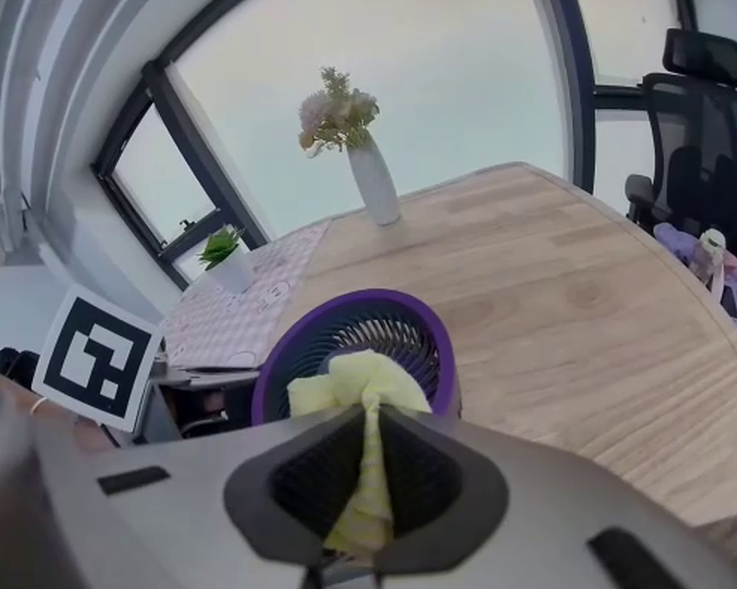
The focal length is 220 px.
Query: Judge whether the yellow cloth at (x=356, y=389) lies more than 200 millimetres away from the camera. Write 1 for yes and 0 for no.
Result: 0
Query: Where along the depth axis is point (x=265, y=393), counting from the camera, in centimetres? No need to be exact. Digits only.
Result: 16
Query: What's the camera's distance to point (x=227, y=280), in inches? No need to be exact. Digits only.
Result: 20
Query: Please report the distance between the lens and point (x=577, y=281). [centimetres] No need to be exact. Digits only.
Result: 20
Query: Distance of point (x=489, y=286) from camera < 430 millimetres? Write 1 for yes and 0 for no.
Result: 1
